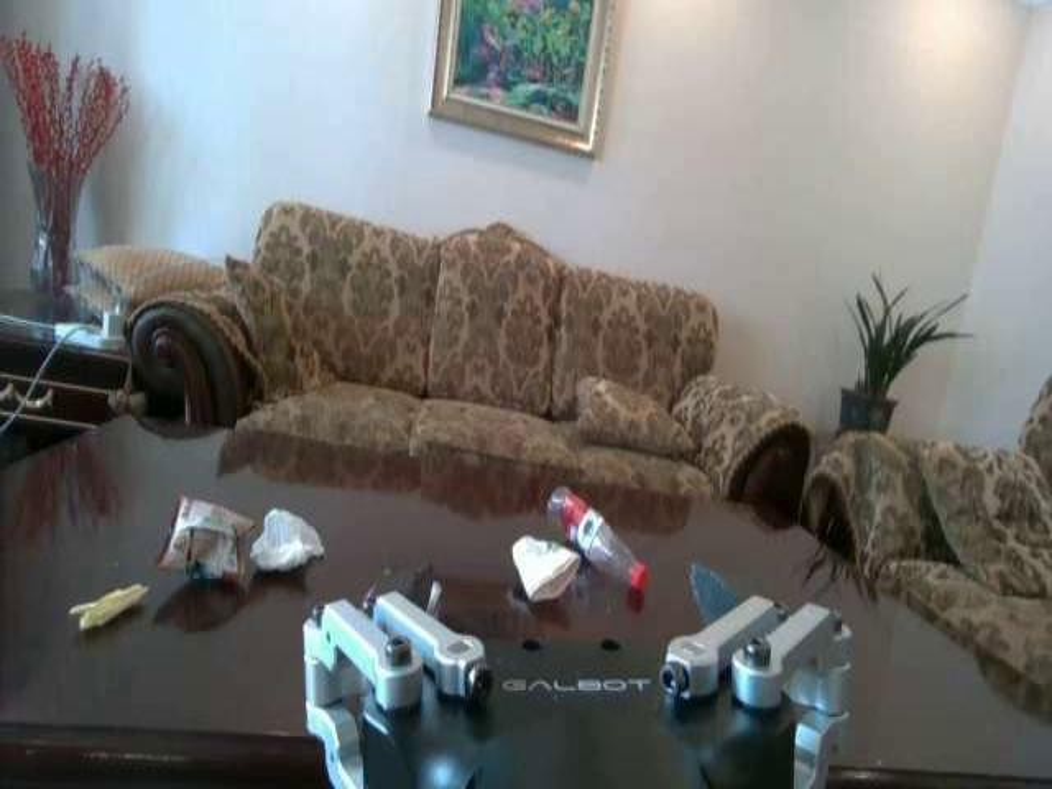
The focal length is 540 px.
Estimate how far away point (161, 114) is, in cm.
231.1
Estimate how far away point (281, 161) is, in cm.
240.5
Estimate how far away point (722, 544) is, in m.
1.224
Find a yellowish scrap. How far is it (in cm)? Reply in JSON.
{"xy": [96, 612], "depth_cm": 62.9}
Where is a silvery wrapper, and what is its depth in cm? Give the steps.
Pixel: (206, 541)
Endpoints: (171, 531), (246, 554)
Apparent span = √((246 - 171)² + (554 - 531)²) = 78 px
Real span ≈ 10.1 cm
Distance = focal length · real span / apparent span = 540 · 10.1 / 78 = 69.9 cm
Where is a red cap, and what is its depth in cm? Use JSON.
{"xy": [636, 576], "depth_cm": 95.2}
